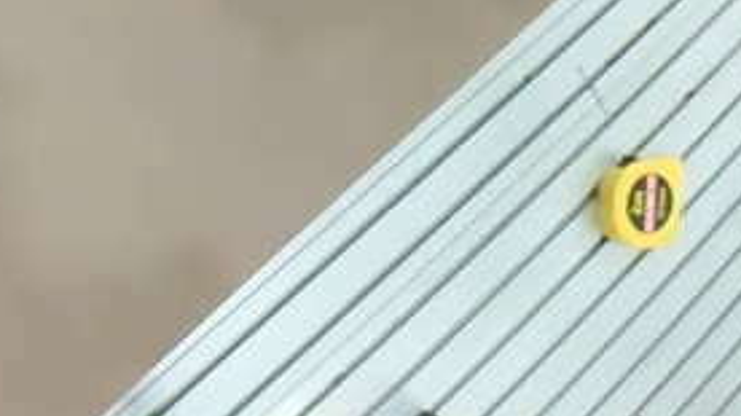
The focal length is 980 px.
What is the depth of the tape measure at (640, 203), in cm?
62.8
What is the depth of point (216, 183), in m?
0.383
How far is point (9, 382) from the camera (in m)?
0.358
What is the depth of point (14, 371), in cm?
35.8
